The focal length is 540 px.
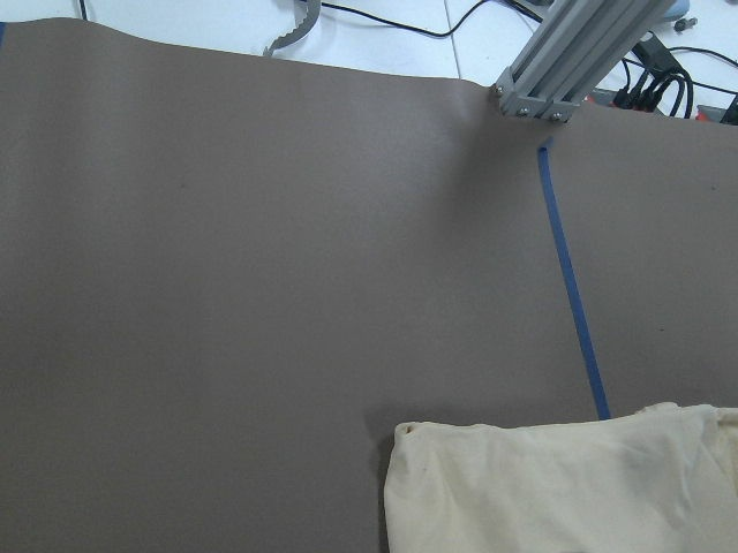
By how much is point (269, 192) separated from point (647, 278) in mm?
301

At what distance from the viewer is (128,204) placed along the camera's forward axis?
323 mm

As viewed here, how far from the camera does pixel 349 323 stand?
13.25 inches

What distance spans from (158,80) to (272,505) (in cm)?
28.2

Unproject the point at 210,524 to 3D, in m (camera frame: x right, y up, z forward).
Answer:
(-0.081, -0.125, 0.272)

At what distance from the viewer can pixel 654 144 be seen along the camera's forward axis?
0.49 meters

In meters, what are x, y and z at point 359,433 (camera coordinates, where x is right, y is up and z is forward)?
(-0.006, -0.090, 0.312)

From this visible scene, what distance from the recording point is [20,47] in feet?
1.12

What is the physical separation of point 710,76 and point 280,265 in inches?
27.70

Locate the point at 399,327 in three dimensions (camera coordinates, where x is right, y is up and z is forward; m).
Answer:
(0.019, -0.031, 0.345)

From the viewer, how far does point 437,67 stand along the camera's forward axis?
23.32 inches

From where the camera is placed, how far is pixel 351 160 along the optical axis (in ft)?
1.26

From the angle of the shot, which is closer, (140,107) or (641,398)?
(140,107)

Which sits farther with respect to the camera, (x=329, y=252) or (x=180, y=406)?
(x=329, y=252)

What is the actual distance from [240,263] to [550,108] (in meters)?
0.28

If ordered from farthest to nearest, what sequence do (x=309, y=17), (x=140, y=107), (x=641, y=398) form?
(x=309, y=17), (x=641, y=398), (x=140, y=107)

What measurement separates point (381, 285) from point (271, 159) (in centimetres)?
11.4

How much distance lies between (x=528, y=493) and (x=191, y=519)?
0.18m

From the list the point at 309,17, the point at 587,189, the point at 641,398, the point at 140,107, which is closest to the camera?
the point at 140,107

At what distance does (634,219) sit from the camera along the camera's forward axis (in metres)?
0.45

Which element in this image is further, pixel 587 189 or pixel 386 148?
pixel 587 189

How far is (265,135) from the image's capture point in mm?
371

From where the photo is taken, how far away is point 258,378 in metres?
0.31
